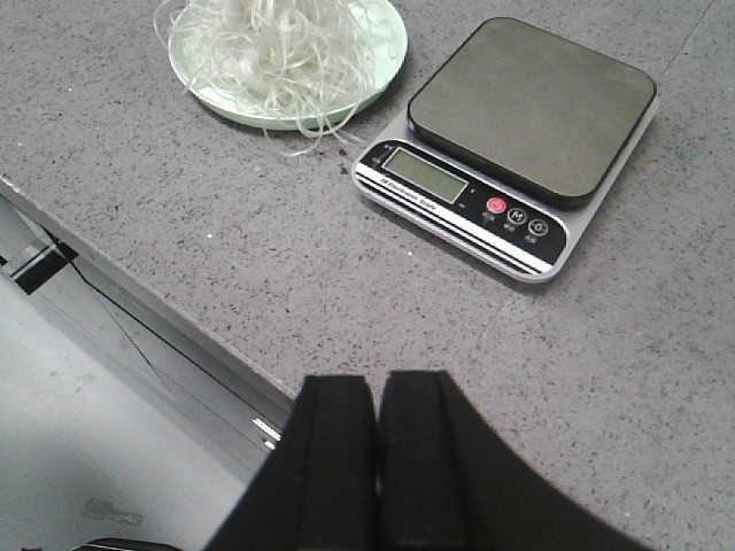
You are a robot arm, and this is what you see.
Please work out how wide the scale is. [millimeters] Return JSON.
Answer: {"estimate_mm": 142}
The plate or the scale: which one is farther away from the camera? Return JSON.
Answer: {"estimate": "plate"}
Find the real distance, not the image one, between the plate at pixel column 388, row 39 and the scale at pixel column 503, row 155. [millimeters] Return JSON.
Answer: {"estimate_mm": 164}
